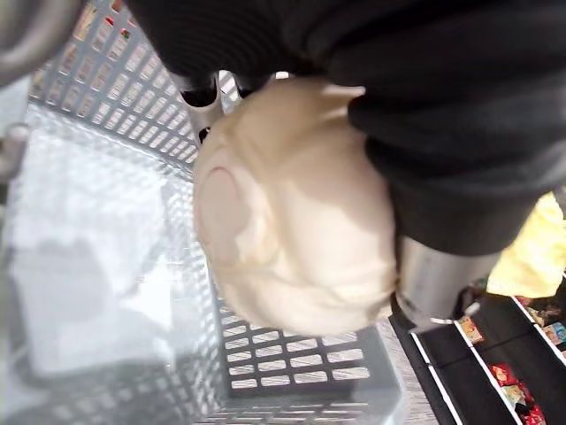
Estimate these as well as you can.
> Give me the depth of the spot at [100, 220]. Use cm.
The spot at [100, 220] sits about 27.1 cm away.
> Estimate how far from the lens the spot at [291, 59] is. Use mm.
Approximately 79 mm.
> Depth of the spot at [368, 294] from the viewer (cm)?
8.3 cm or so.
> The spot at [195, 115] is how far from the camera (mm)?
I'd say 130 mm.
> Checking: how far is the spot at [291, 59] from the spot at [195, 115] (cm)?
Somewhere around 7.0 cm.
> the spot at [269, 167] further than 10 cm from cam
no
